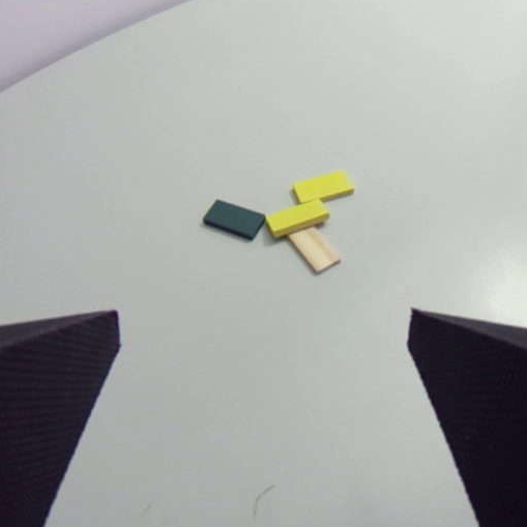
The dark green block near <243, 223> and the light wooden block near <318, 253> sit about six centimetres from each other.
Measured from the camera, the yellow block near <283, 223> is thirty-three centimetres away.
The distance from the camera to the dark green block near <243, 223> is thirty-four centimetres.
